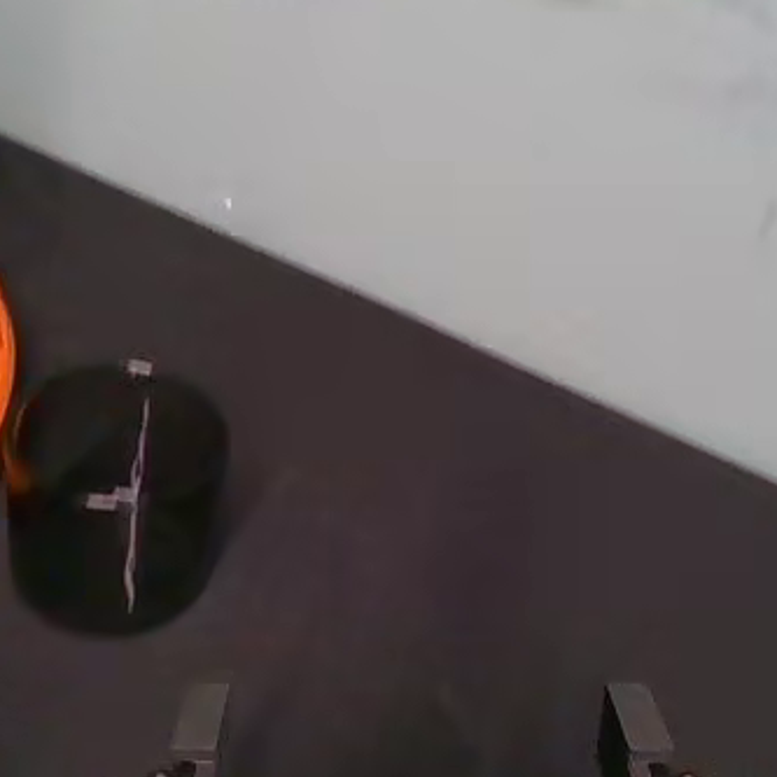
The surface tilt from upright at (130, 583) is 2°.
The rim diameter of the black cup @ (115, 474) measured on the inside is 2.4 inches.
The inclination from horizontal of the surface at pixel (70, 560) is 89°.
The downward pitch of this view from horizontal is 35°.
